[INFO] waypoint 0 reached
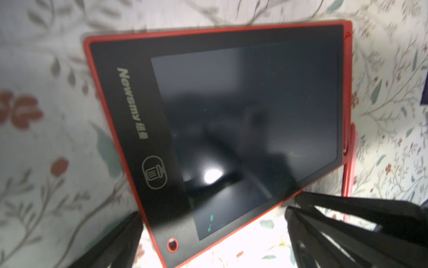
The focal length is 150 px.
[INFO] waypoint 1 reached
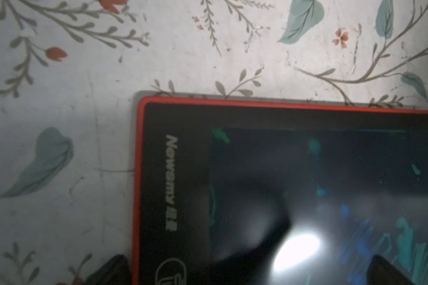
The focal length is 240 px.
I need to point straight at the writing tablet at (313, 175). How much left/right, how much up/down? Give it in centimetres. 3.3 centimetres right / 1.3 centimetres up
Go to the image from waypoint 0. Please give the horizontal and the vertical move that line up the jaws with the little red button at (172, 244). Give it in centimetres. 2.8 centimetres left / 2.0 centimetres down
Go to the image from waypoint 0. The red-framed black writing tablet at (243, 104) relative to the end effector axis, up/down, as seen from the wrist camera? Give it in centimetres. 5.6 centimetres up
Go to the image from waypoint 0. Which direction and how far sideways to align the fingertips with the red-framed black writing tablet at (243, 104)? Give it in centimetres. 2.1 centimetres right
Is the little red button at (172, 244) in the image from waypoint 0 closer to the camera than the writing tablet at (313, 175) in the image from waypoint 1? Yes
